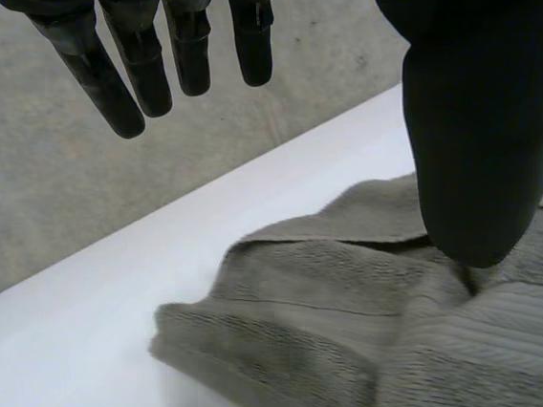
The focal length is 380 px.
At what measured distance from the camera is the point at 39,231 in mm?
568

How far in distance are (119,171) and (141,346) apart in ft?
1.071

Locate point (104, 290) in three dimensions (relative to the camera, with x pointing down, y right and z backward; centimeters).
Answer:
(11.0, -20.9, -46.2)

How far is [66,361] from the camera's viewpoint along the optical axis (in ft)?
1.197

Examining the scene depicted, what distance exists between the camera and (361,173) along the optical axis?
50.6 centimetres

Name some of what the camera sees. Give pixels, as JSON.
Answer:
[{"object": "cloth", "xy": [355, 320]}]

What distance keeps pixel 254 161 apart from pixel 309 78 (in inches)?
7.09

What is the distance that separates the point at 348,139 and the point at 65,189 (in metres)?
0.451

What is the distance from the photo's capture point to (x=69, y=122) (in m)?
0.543

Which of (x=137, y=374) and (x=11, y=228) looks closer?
(x=137, y=374)

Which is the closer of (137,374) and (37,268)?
(137,374)

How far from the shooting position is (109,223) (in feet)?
1.991

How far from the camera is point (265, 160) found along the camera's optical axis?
65.5 centimetres

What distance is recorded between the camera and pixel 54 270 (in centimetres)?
56.4

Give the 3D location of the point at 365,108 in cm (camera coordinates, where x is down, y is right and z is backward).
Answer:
(-17.6, 17.4, -70.1)

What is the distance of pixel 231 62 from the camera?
613mm

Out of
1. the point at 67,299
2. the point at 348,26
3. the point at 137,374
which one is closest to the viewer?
the point at 137,374

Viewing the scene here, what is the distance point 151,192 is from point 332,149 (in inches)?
12.00
